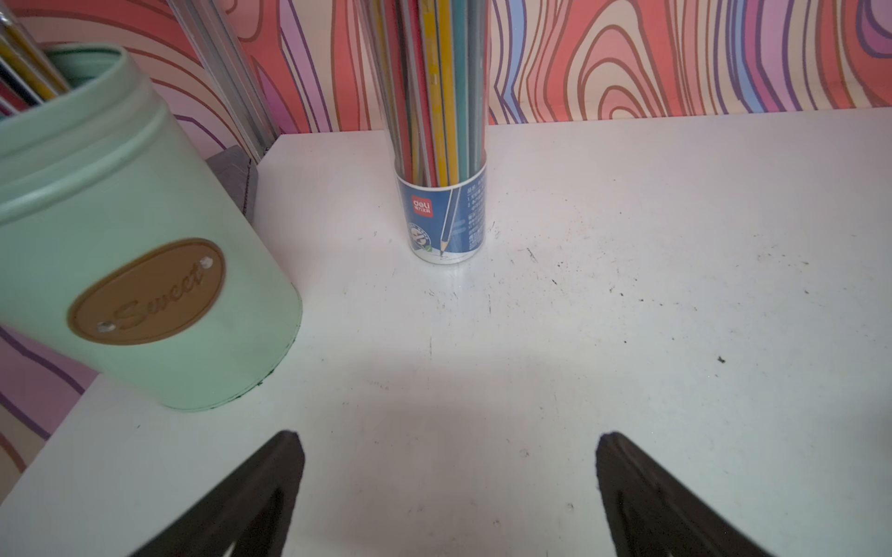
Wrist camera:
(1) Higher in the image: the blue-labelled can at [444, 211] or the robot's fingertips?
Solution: the blue-labelled can at [444, 211]
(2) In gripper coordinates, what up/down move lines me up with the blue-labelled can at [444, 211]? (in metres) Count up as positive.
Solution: 0.029
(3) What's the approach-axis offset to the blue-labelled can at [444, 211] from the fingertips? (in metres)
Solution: 0.140
